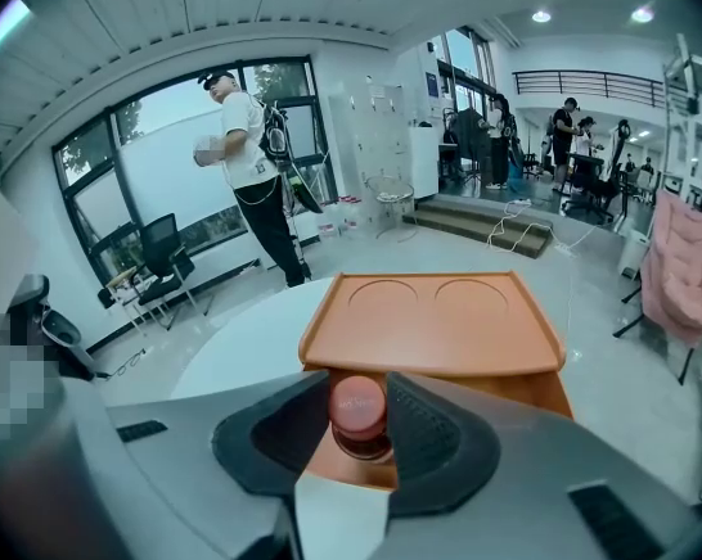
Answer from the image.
**The surface at (367, 344) or the surface at (356, 188): which one is nearer the camera?**
The surface at (367, 344)

**What's the z-distance of the surface at (234, 224) from the camera?**
2.429m

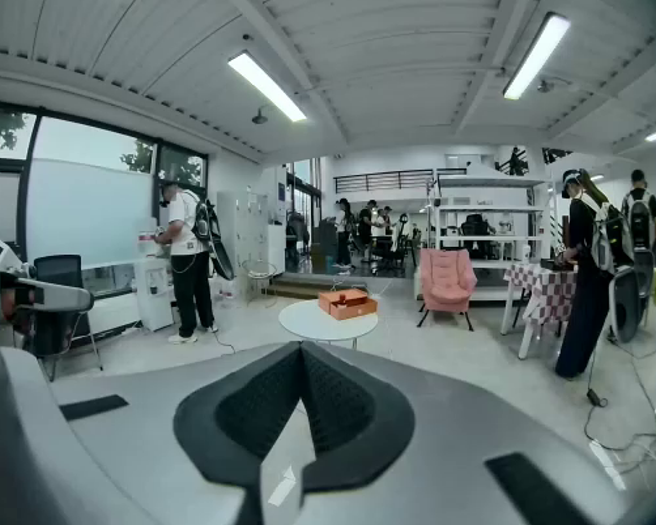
**The surface at (239, 167) or the box at (346, 302): which one is nearer the camera?**
The box at (346, 302)

**What's the z-distance of the surface at (433, 363) from the camera?**
1.617m

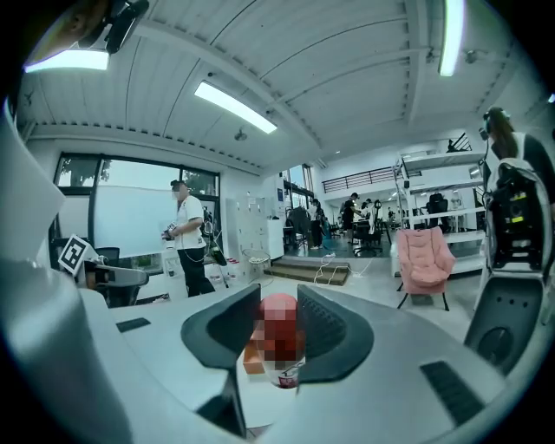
**The surface at (172, 151) or the surface at (310, 224): which one is nearer the camera?**
The surface at (172, 151)

**What's the z-distance of the surface at (271, 166) from the camera?**
3.757m

